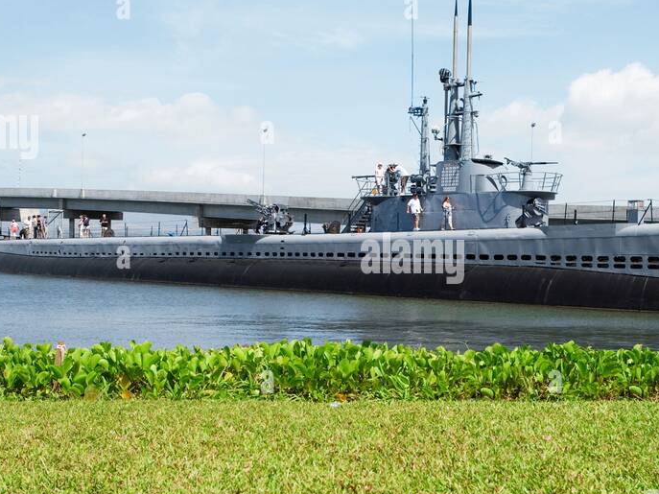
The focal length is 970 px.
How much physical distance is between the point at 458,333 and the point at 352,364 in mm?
13008

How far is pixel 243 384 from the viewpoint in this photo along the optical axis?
12.3 meters

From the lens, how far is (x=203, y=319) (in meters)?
29.9

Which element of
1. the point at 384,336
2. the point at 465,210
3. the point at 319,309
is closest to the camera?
the point at 384,336

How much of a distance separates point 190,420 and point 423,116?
32.8 m

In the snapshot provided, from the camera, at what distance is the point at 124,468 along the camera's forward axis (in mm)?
7925

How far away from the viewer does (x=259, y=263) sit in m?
45.1

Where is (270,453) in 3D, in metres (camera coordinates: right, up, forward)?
(-0.52, -1.81, 8.46)

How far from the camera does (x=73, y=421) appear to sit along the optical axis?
1012 centimetres

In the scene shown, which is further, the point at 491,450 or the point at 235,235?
the point at 235,235

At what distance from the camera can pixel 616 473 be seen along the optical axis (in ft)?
24.6

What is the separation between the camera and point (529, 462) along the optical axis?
7919mm

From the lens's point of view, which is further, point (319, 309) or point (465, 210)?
point (465, 210)

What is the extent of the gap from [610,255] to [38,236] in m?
54.3

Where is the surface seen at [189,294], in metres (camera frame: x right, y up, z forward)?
(-5.98, -2.04, 42.15)

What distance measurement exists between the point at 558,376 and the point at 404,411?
2715 mm

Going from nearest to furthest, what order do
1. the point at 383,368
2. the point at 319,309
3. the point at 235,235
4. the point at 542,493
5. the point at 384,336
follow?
the point at 542,493 → the point at 383,368 → the point at 384,336 → the point at 319,309 → the point at 235,235

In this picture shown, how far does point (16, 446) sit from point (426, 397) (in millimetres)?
5151

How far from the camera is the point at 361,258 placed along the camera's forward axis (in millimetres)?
41389

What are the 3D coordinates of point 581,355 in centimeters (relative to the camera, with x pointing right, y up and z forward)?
(332, -142, 1246)

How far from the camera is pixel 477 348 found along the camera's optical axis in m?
21.2

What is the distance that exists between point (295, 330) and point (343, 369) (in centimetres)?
1376
